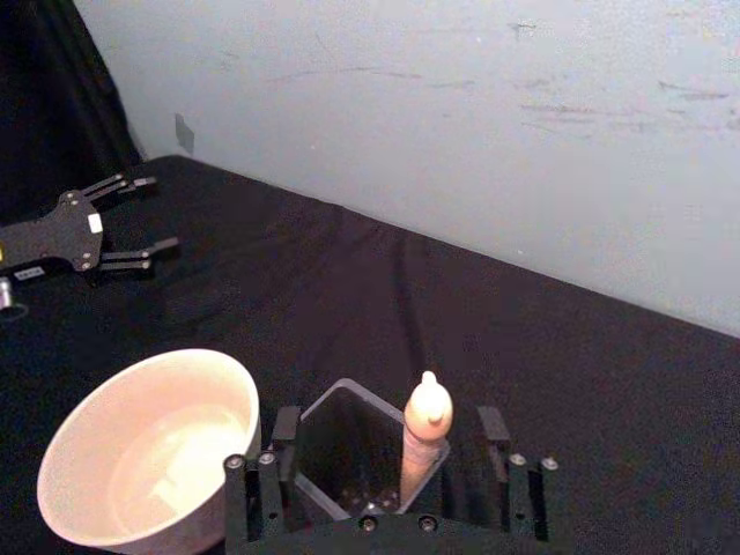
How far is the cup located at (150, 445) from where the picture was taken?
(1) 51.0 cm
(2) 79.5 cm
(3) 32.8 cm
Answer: 3
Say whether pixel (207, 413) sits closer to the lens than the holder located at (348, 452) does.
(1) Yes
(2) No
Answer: 2
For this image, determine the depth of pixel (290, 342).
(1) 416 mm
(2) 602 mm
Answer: 1
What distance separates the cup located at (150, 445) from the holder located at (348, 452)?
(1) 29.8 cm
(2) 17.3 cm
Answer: 2
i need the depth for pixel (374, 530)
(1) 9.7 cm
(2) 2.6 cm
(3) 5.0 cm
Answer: 1
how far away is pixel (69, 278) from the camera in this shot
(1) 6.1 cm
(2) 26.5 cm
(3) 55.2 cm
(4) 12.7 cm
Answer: 3
